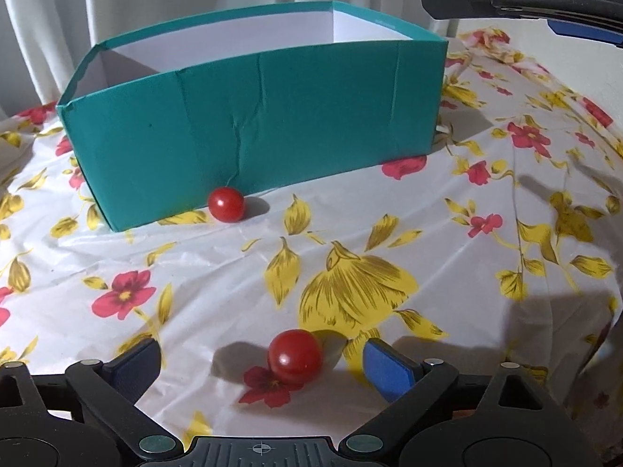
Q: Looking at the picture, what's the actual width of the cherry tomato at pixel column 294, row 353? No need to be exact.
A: My estimate is 3cm.
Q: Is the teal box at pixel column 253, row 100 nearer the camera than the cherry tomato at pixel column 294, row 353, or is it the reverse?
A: The cherry tomato, by the look of it.
